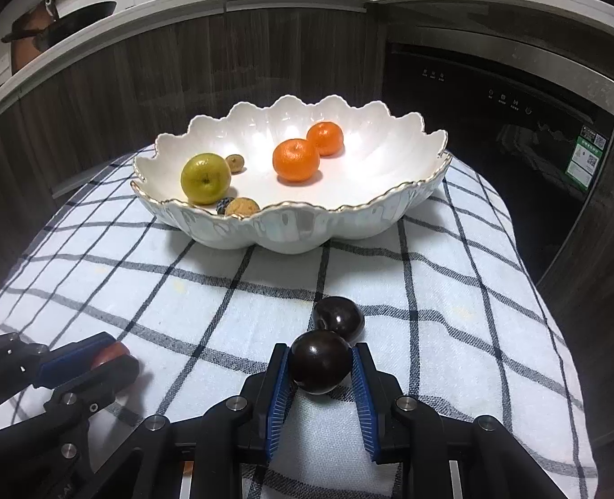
Of the white scalloped bowl located at (280, 232) and the built-in black appliance located at (518, 116), the one nearer the lens is the white scalloped bowl.
The camera is separated from the green-yellow pear located at (205, 178) by 22.6 cm.
The range from the camera to the spot at pixel (321, 235) is 15.6 cm.
The depth at the dark plum located at (320, 361) is 10.3 cm.
The real-world distance between the white scalloped bowl located at (280, 232) and the built-in black appliance located at (518, 116) is approximately 44.3 cm.
Along the camera's viewing axis, the spot at pixel (205, 112) is 60.8 cm out.
